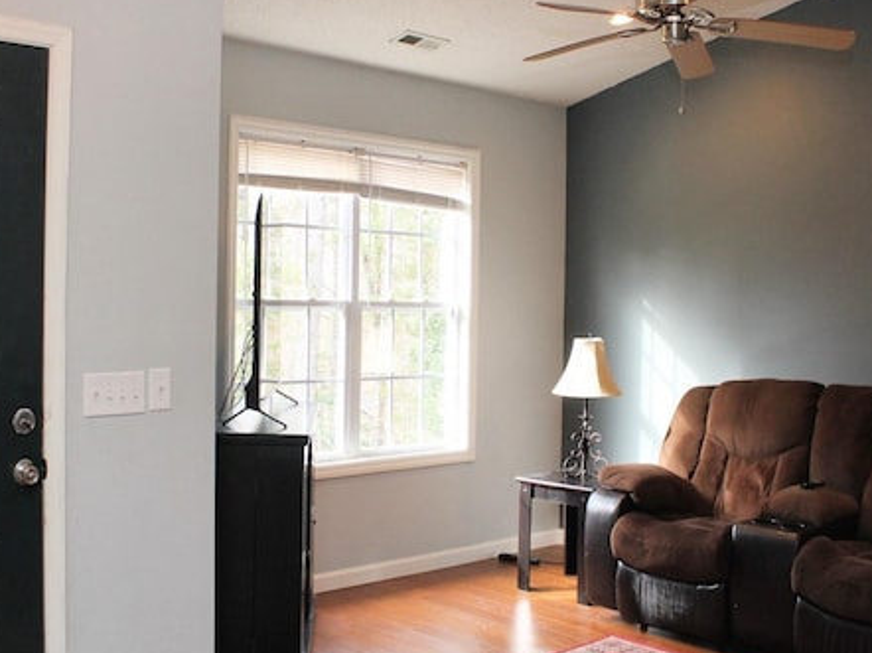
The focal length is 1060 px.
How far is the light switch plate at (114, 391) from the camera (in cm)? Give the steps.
Edges: (82, 392), (146, 392)
Physical size: about 19.2 cm
Size in pixels = 146 - 82 = 64 px
Depth = focal length * physical size / size in pixels = 1060 * 19.2 / 64 = 318.0 cm
